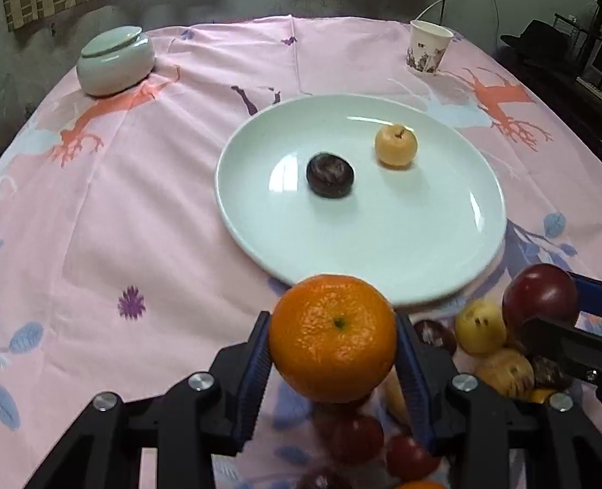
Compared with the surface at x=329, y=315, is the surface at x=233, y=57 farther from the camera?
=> Yes.
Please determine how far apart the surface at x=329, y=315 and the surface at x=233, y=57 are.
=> 513mm.
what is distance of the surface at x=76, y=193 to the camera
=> 295mm.
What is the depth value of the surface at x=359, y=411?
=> 173mm.
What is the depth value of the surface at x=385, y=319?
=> 104mm.
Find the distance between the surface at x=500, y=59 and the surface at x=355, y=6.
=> 693mm.
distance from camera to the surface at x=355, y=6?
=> 963mm.
